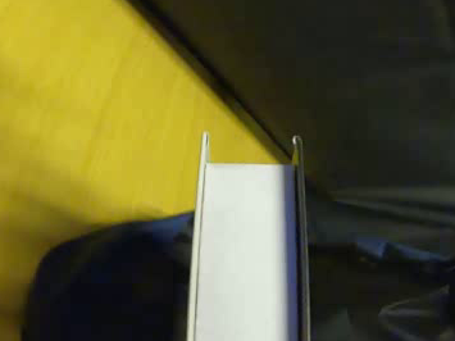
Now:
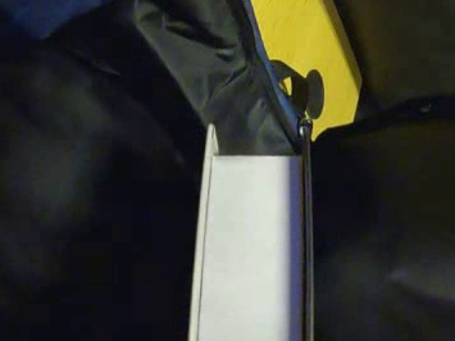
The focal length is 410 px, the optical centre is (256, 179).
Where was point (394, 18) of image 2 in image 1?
[303, 141]
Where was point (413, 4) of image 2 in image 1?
[312, 132]
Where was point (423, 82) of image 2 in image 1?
[339, 174]
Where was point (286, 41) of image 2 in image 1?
hidden
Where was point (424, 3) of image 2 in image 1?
[320, 130]
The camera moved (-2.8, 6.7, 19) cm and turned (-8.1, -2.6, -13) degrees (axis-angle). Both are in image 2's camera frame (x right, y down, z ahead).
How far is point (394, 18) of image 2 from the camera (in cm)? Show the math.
Same point in image 1: (303, 141)
Lens distortion: too large to triangulate
Depth by eye ≈ 38.0 cm
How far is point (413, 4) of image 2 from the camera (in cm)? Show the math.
Same point in image 1: (312, 132)
Lens distortion: too large to triangulate
Depth by eye ≈ 34.8 cm
